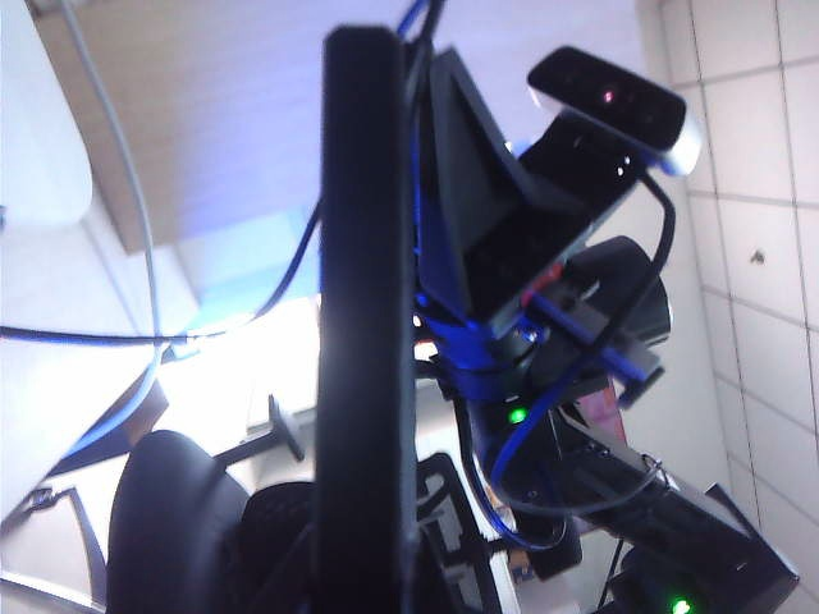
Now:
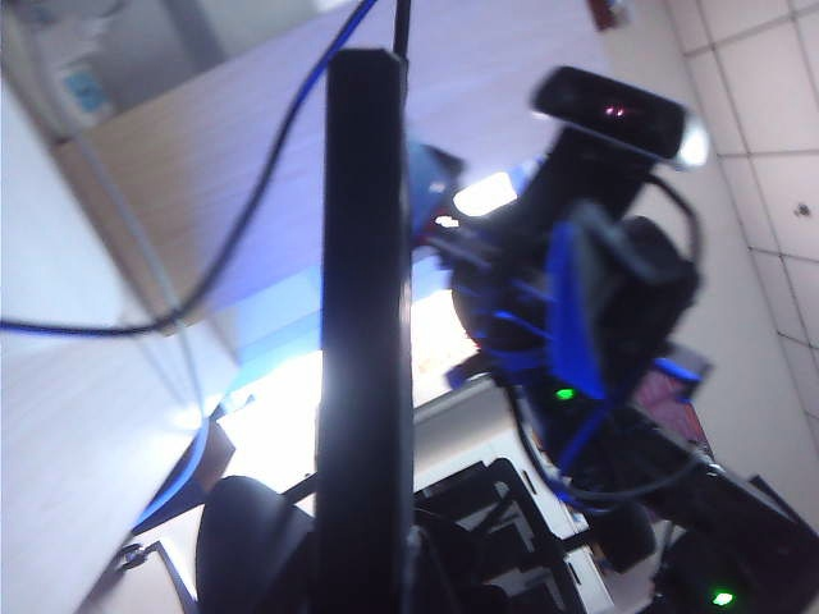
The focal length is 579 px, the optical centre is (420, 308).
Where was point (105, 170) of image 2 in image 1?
[88, 57]
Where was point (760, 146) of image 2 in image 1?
[729, 188]
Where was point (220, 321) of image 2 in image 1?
[185, 254]
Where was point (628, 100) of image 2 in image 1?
moved
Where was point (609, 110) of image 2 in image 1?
moved
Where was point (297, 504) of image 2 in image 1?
[227, 470]
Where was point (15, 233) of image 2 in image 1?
out of view
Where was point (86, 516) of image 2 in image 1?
[15, 429]
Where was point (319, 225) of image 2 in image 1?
[317, 162]
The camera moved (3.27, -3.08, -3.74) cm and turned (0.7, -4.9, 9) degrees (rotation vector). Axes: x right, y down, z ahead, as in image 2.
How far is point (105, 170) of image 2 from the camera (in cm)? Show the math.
Match in image 1: (88, 57)
Lens distortion: small
Corrected for the turn = (88, 57) rotated by (-0.7, 4.9, -9) degrees = (120, 125)
Disparity in y = 125 - 170 = -45 px
Pixels from centre = 125 - 308 = -183 px
Depth = (focal length * move down - pixels from centre * move ahead) / disparity = (579 * (-3.08) - (-183) * (-3.74)) / (-45) = (-1783.32 - 684.42) / (-45) = -2467.74 / (-45) = 54.8 cm
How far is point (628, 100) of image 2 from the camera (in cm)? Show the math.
Match in image 1: it moved, so can't triangulate
Depth: about 25.4 cm
